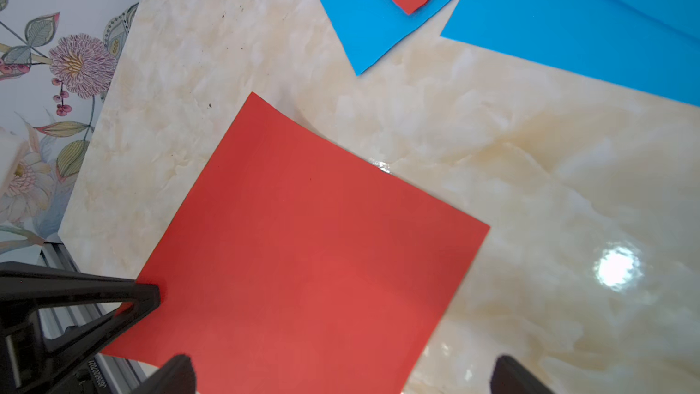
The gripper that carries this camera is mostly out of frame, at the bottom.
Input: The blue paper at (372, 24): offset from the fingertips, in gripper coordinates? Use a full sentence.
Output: Move 1.9 cm to the right, 9.6 cm up and 19.6 cm forward.
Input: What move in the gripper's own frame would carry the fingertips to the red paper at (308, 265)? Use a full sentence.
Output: Shift 2.6 cm to the left, 4.2 cm down and 11.0 cm forward.
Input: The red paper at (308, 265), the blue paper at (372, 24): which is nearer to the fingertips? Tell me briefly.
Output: The red paper, it's closer.
